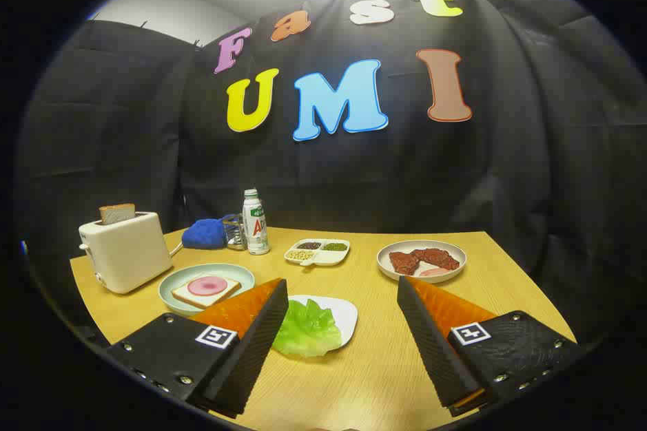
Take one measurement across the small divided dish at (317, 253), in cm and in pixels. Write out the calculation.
Real size: about 16.5 cm
Edge pixels: (285, 252), (348, 252)
Size in the image = 348 - 285 = 63 px
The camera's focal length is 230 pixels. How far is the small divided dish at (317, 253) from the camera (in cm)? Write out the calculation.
Depth = focal length * real size / size in the image = 230 * 16.5 / 63 = 60.2 cm
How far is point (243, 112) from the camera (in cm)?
89.1
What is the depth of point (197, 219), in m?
1.087
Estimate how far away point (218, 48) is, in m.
0.952
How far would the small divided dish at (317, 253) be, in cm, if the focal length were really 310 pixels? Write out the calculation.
Depth = focal length * real size / size in the image = 310 * 16.5 / 63 = 81.2 cm
